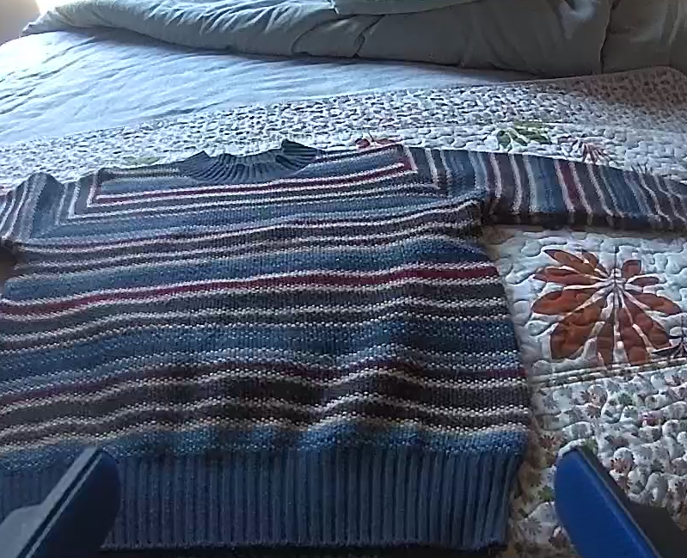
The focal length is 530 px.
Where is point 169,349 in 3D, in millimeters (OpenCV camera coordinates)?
(-146, 58, 426)

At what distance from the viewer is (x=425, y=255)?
510 mm

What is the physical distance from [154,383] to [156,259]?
17.0 centimetres

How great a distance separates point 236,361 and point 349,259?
0.161m

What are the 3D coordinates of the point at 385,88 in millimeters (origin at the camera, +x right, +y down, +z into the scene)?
(77, -352, 927)

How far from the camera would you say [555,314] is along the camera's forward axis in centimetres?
46.3

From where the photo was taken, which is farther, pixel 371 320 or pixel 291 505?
pixel 371 320

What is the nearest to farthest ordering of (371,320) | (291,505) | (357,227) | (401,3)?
(291,505)
(371,320)
(357,227)
(401,3)

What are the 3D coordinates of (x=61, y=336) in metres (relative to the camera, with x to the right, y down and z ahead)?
(-0.265, 0.051, 0.445)

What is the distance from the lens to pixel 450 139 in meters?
0.747

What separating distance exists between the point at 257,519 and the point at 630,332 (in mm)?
371

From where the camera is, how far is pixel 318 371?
42.0cm

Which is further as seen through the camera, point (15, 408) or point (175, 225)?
point (175, 225)

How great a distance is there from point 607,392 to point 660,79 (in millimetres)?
783

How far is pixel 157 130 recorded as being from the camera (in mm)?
853

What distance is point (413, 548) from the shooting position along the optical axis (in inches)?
12.28

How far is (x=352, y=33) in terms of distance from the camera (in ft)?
3.422

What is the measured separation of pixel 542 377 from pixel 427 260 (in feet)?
0.515

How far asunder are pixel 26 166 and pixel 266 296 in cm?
59.4

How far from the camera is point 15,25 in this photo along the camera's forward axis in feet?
5.957

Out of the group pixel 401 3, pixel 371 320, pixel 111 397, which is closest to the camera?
pixel 111 397

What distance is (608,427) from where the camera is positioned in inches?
14.77
